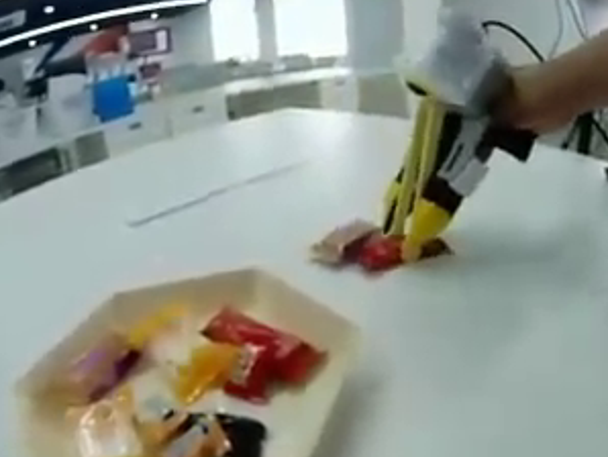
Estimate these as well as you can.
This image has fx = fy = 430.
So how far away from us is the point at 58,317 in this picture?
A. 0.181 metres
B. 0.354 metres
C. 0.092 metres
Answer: B
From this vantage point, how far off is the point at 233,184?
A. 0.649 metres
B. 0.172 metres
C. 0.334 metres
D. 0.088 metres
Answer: A
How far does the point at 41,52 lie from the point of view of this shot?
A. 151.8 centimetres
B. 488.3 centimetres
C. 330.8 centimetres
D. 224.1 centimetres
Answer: B
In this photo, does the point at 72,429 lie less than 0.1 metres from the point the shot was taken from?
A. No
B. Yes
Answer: A
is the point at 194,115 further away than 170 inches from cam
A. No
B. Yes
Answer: A
